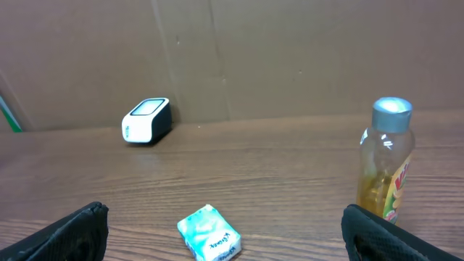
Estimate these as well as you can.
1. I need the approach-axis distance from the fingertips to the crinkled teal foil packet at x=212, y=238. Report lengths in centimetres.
12.3
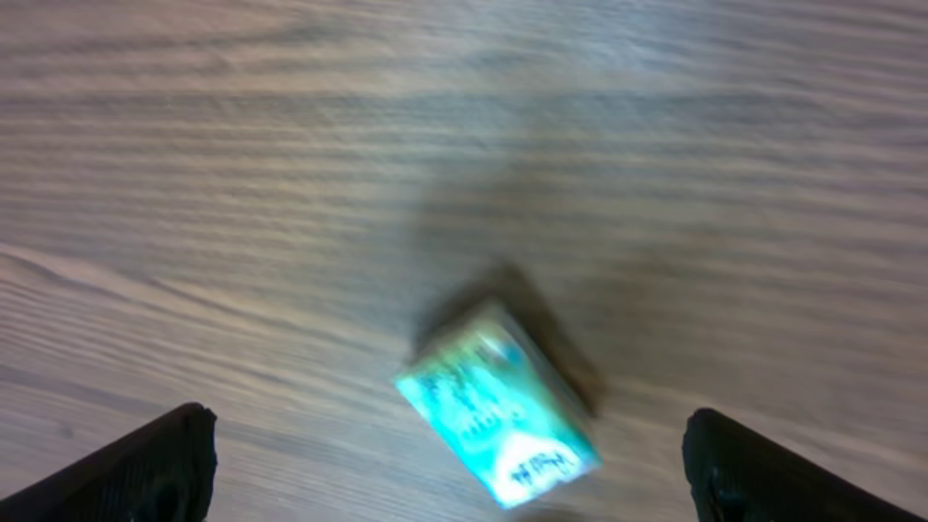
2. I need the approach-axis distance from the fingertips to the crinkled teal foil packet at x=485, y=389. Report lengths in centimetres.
6.9
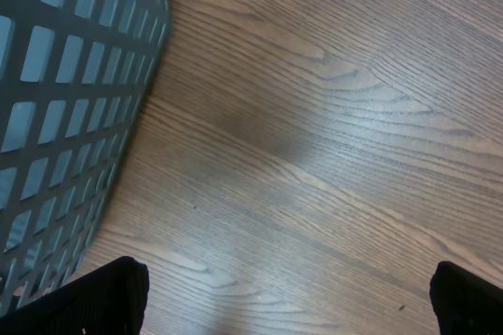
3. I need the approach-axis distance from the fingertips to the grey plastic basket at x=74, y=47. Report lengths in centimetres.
10.1
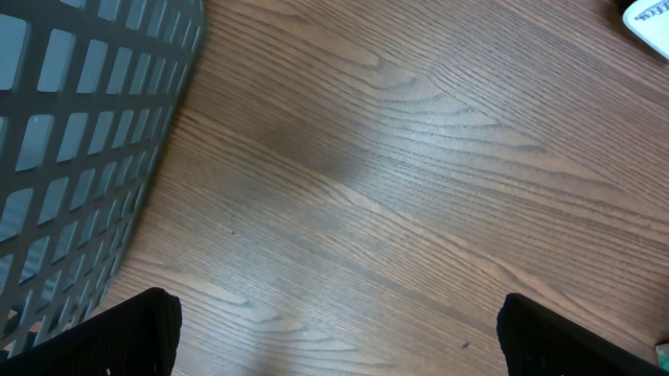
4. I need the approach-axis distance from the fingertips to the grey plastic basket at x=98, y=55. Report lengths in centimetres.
10.1
